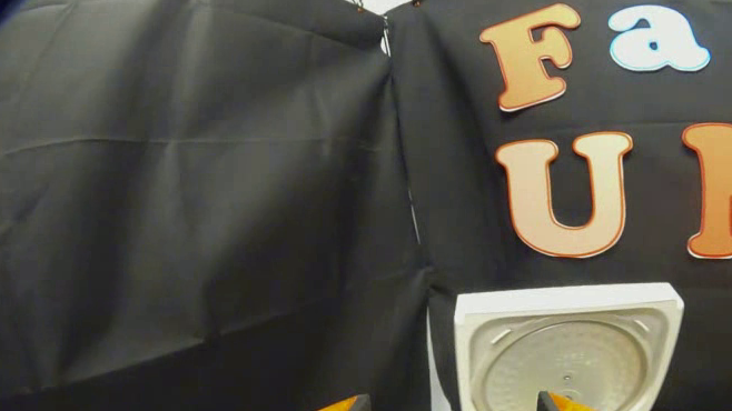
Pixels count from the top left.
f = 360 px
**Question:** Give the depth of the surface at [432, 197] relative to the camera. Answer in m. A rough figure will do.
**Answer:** 1.01 m.

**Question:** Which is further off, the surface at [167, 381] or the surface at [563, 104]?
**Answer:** The surface at [563, 104].

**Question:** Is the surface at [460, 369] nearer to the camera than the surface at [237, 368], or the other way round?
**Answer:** The surface at [460, 369].

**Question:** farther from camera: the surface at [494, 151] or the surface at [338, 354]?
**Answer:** The surface at [494, 151].

